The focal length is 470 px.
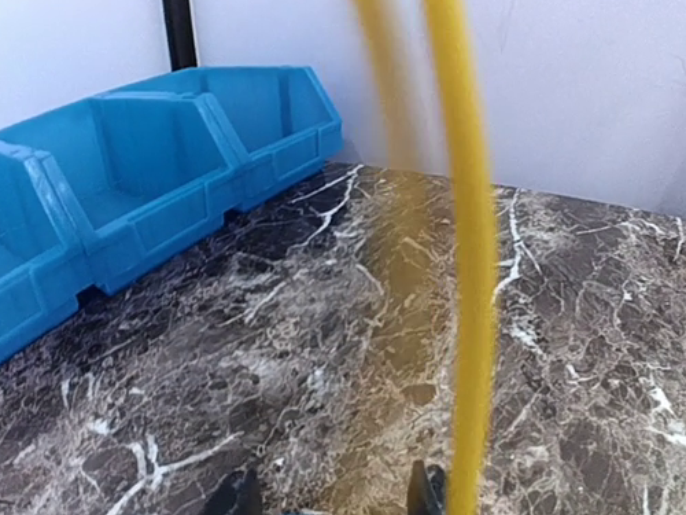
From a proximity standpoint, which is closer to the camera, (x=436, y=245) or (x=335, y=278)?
(x=335, y=278)

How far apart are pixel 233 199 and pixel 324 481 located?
0.25m

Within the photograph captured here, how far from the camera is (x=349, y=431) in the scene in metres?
0.21

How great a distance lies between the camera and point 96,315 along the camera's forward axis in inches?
11.77

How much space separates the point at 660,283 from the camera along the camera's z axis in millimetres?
294

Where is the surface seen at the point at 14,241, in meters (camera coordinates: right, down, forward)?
(-0.285, -0.012, 0.340)

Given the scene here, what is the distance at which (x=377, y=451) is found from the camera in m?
0.20

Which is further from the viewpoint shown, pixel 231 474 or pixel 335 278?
pixel 335 278

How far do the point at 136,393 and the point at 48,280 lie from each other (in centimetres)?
9.4

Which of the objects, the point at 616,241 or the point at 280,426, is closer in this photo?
the point at 280,426

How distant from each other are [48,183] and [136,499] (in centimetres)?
20.0

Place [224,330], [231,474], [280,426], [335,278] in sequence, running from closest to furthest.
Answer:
[231,474] → [280,426] → [224,330] → [335,278]

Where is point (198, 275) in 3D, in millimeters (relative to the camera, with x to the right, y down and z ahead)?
(-107, 14, 339)

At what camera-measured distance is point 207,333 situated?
282 mm

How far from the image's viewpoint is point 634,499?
16.3cm

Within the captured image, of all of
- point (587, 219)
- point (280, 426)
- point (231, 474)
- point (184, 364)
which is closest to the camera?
point (231, 474)

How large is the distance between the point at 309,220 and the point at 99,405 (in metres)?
0.24

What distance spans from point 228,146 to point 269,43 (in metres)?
0.28

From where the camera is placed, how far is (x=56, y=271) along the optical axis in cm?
25.9

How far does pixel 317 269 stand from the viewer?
0.34 m

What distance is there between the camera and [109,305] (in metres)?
0.31

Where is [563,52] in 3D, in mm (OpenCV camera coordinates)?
(232, -211, 424)

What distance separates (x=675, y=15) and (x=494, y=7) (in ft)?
0.64
